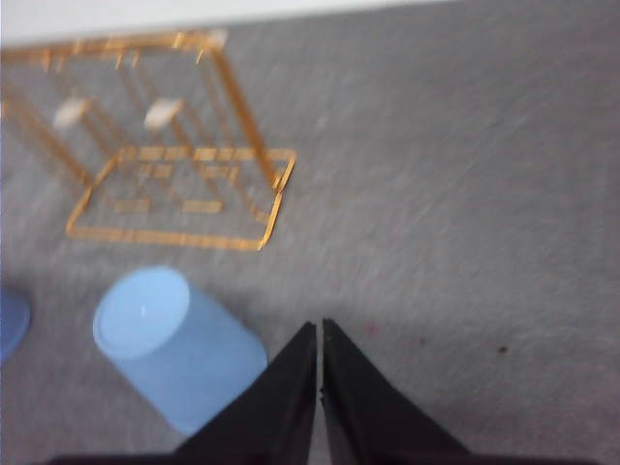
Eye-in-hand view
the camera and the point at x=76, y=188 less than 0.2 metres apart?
no
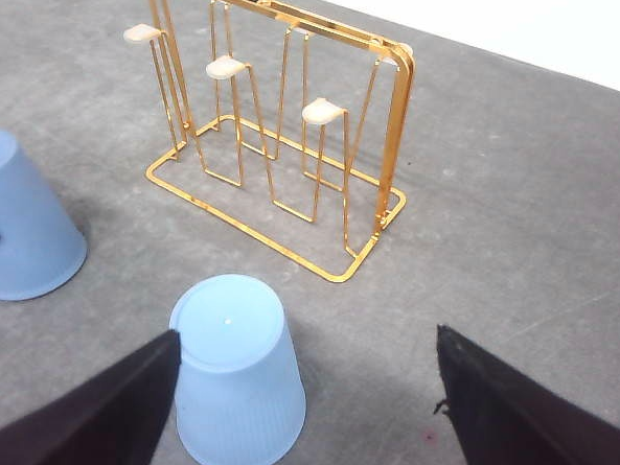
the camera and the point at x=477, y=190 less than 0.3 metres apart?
no
